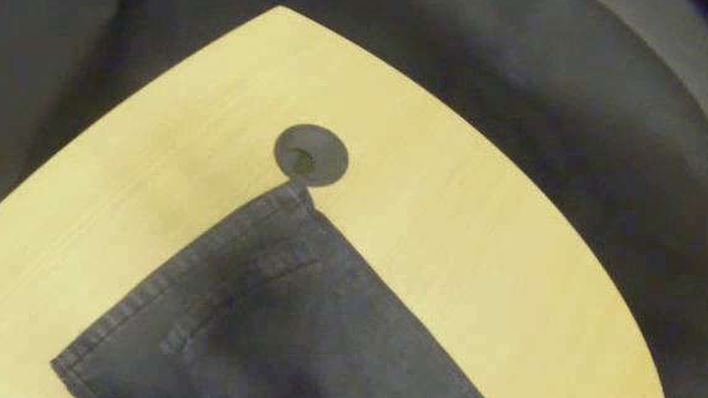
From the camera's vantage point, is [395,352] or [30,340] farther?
[395,352]

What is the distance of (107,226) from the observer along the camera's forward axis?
23.6cm

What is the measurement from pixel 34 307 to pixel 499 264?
37.6 centimetres

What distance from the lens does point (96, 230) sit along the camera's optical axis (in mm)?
232

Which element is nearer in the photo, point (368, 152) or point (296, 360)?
point (296, 360)

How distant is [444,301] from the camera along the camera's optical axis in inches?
11.81

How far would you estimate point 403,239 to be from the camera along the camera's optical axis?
31.0cm

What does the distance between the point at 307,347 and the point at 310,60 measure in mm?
291

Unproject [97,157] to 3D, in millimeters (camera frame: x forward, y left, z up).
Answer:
(255, 192, 43)

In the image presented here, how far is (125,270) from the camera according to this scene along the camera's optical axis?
228 millimetres

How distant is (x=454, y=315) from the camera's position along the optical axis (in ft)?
0.979

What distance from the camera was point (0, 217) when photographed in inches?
8.20

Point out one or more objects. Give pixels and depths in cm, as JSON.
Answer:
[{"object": "jeans", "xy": [250, 357], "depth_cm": 23.3}, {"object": "light wooden table", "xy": [88, 220], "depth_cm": 23.3}]

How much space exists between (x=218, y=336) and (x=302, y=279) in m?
0.074

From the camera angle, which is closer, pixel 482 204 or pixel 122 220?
pixel 122 220

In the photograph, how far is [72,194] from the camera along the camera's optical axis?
0.236 meters

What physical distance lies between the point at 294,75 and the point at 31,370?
354 mm

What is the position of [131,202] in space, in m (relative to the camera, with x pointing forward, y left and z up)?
(0.250, 0.158, 0.000)
